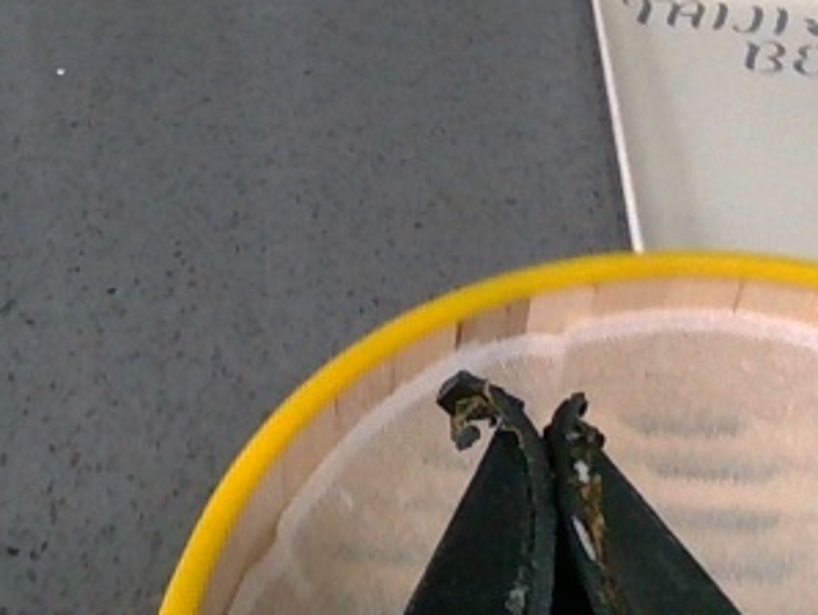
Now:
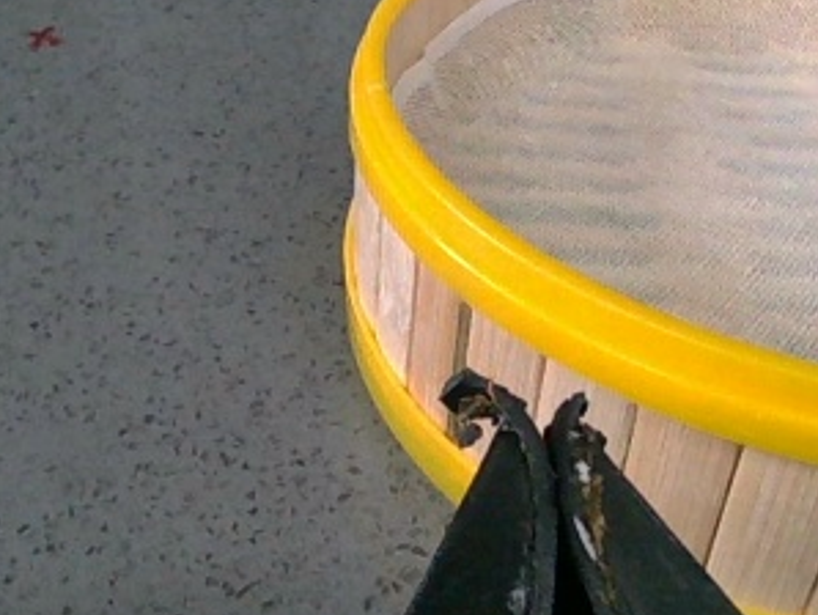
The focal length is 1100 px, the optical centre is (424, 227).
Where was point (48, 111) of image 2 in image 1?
out of view
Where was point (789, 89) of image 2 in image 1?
[774, 511]
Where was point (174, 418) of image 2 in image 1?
out of view
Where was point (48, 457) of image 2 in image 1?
out of view
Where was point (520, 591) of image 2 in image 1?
on the gripper
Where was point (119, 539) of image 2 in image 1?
out of view
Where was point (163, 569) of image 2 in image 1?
out of view
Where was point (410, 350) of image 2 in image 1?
out of view
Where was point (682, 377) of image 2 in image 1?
out of view
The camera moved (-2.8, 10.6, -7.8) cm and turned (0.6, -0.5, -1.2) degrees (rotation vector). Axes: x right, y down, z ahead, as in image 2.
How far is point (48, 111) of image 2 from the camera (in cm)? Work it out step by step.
In image 1: out of view, so can't triangulate
Depth ≈ 34.2 cm
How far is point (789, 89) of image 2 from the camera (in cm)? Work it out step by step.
In image 1: (774, 511)
Lens distortion: small
Without the rotation = (774, 511) rotated by (-0.6, 0.5, 1.2) degrees = (779, 532)
Parallax in y = 532 - 89 = 443 px
Pixels from centre = 532 - 227 = 305 px
Depth = (focal length * move down - pixels from centre * move ahead) / parallax = (1100 * 10.6 - 305 * (-7.8)) / 443 = (11660 - (-2379)) / 443 = 14039 / 443 = 31.7 cm
